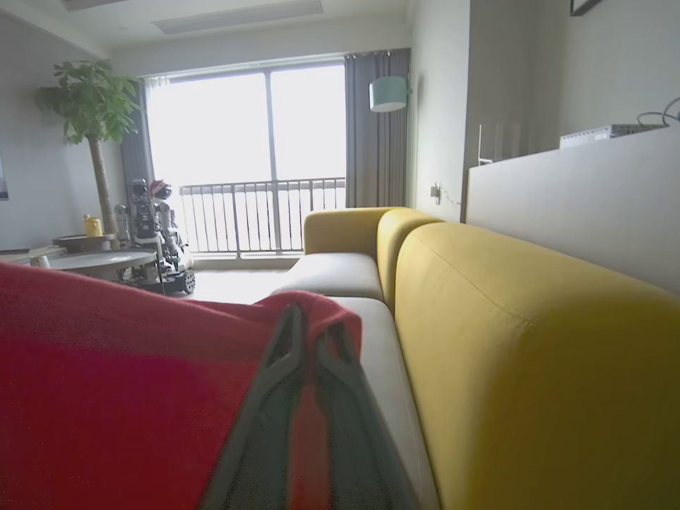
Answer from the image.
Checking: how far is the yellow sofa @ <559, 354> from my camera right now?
Roughly 0.42 m
